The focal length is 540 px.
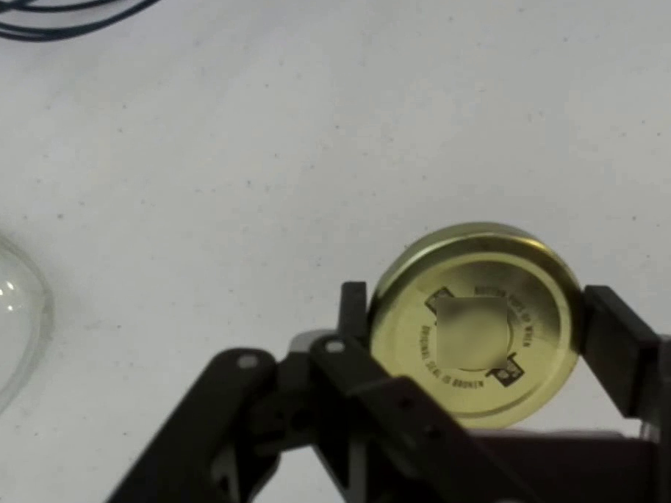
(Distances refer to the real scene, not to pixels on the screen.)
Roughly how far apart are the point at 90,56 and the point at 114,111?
2.0cm

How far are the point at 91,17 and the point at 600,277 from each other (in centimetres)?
21.8

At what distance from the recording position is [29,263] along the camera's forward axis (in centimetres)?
21.1

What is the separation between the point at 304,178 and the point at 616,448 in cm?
14.7

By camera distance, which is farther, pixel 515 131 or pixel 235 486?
pixel 515 131

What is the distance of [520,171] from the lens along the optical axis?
8.29 inches

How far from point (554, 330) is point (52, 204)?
0.180 m

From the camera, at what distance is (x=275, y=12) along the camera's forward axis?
0.195 meters

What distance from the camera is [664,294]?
0.224 metres

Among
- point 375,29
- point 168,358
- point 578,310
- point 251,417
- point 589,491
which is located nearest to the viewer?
point 589,491

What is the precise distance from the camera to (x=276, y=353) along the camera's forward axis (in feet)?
0.732

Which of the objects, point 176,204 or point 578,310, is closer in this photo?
point 578,310

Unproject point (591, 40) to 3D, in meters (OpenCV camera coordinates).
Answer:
(0.098, -0.082, 0.200)

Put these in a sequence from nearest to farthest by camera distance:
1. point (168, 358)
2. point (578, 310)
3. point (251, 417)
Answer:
1. point (251, 417)
2. point (578, 310)
3. point (168, 358)

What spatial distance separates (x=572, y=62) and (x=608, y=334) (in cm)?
11.6

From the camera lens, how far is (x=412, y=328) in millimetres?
149

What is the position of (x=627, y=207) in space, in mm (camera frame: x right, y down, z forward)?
(121, -18, 215)

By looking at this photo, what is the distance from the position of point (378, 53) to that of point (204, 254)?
0.330 feet

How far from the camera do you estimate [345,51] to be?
199mm

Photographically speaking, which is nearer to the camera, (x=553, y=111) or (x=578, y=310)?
(x=578, y=310)

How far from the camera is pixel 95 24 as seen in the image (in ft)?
0.637

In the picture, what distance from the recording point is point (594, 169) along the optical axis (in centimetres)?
21.1

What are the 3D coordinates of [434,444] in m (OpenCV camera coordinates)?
(0.016, 0.030, 0.084)
